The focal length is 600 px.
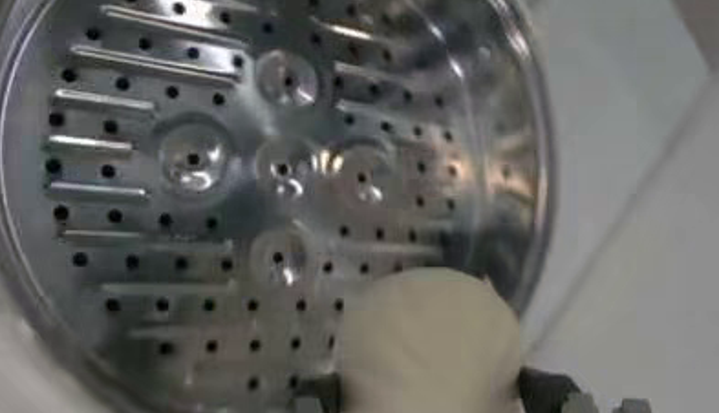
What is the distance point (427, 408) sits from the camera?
212 millimetres

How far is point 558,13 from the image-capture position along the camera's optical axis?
0.652 m

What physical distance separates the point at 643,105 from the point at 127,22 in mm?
591

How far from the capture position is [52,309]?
0.305 m

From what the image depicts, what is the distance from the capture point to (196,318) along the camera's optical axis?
339 mm

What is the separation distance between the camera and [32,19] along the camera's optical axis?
0.937 ft

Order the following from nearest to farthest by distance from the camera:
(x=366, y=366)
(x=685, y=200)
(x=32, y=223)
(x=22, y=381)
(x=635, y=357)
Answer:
(x=366, y=366), (x=22, y=381), (x=32, y=223), (x=635, y=357), (x=685, y=200)

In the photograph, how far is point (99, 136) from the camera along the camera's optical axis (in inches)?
12.60

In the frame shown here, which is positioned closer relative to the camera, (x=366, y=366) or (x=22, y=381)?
(x=366, y=366)

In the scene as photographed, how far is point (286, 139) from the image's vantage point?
36.4 centimetres

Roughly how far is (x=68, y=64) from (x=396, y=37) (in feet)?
0.629

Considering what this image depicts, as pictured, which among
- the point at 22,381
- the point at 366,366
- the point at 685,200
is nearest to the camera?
the point at 366,366

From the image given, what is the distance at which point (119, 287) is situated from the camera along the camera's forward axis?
322 millimetres

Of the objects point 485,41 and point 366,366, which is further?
point 485,41

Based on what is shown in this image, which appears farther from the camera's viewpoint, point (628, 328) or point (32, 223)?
point (628, 328)

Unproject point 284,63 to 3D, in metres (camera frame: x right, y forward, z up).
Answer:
(-0.043, 0.366, 0.084)

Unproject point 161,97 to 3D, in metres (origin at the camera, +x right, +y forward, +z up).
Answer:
(-0.104, 0.335, 0.057)

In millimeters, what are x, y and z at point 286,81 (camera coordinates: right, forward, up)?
(-42, 366, 73)

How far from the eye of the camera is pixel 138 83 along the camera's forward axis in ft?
1.081

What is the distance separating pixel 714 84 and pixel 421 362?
2.375 ft

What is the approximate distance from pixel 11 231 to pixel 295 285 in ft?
0.480

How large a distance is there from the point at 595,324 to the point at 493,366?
41.4 centimetres

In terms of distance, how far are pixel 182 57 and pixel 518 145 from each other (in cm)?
20.3
